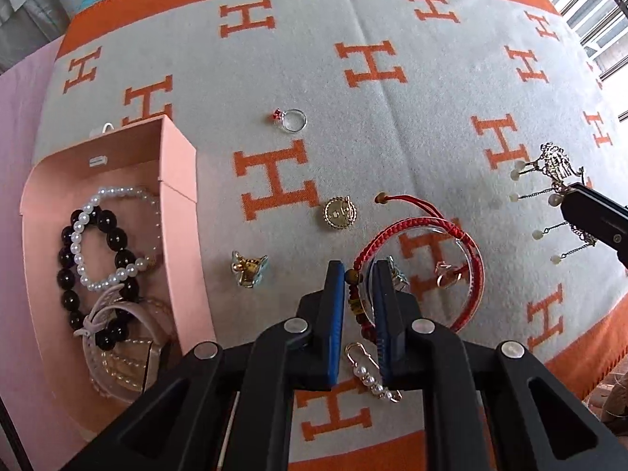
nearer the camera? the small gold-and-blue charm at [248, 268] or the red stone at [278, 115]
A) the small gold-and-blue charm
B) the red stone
A) the small gold-and-blue charm
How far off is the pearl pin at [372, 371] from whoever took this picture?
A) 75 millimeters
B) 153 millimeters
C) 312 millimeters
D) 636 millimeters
B) 153 millimeters
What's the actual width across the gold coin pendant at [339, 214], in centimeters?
2.0 centimeters
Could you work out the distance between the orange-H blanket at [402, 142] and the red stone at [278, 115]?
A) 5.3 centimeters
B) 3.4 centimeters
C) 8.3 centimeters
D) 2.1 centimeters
C) 8.3 centimeters
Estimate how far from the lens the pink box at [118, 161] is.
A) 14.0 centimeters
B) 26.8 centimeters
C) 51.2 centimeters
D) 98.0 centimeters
A) 14.0 centimeters
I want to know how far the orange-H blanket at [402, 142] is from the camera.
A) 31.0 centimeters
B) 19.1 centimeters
B) 19.1 centimeters
